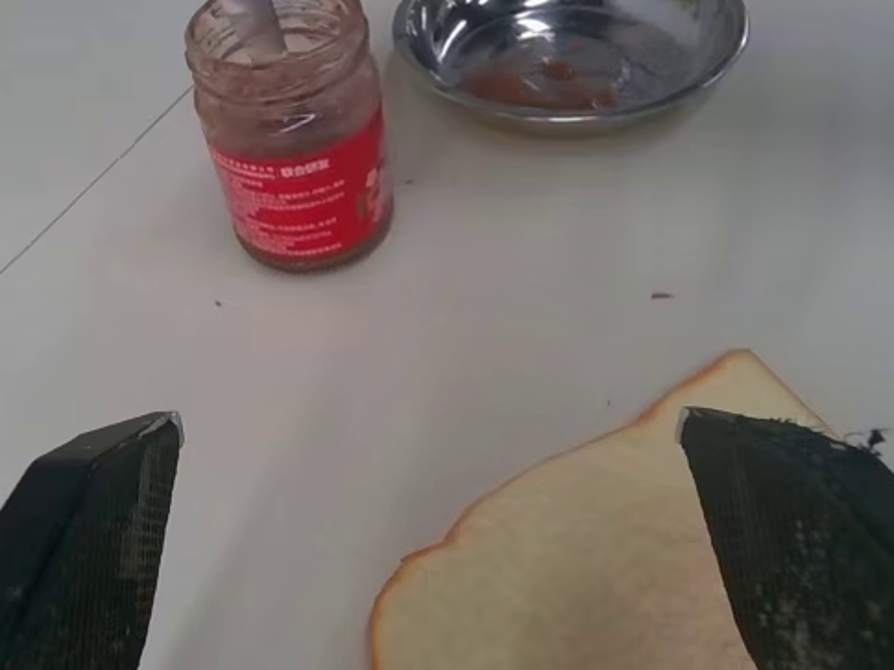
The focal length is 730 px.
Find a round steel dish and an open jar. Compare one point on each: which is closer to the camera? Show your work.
Round steel dish: pixel (571, 30), depth ~ 33.0 cm
Open jar: pixel (292, 128), depth ~ 20.9 cm
Depths: 20.9 < 33.0
Answer: open jar
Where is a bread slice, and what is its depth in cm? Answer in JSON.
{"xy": [612, 645], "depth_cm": 17.1}
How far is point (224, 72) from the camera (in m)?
0.202
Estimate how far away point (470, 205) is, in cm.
27.5
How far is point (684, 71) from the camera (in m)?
0.296
